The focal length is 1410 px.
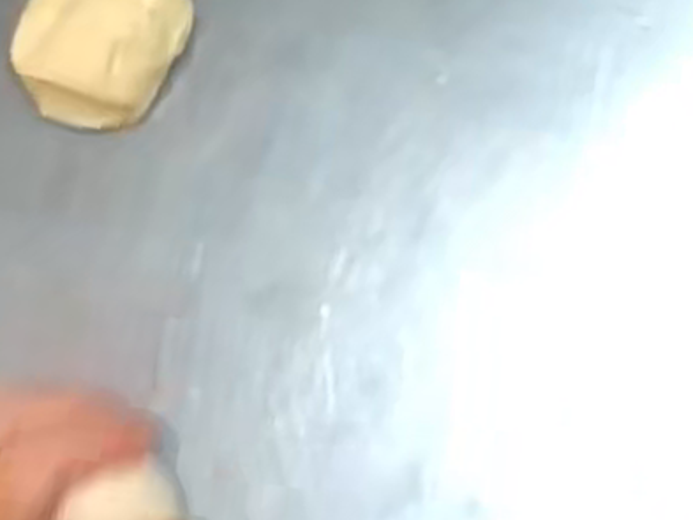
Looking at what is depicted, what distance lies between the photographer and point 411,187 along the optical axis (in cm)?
50.8

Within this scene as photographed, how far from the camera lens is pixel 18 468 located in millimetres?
446

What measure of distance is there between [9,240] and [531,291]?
187 millimetres

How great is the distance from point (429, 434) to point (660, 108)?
0.145 meters

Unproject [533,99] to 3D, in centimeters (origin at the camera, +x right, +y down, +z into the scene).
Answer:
(6.9, -5.9, 51.6)

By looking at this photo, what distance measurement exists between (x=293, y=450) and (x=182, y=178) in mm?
104

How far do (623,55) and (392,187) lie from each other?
0.329 ft

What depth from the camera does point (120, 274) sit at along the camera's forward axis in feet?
1.666

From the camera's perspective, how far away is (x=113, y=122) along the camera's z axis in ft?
1.675

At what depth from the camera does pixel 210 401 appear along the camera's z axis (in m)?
0.500

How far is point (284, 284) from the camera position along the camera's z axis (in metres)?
0.506

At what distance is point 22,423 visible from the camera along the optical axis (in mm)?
454

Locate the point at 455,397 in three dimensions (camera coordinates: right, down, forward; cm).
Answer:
(3.8, 4.8, 50.2)

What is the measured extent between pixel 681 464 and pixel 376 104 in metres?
0.167

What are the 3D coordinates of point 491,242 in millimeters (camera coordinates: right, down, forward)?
(52, -6, 509)

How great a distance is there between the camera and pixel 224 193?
51.1 cm

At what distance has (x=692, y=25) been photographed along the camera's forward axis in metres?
0.521

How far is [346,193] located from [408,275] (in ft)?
0.123
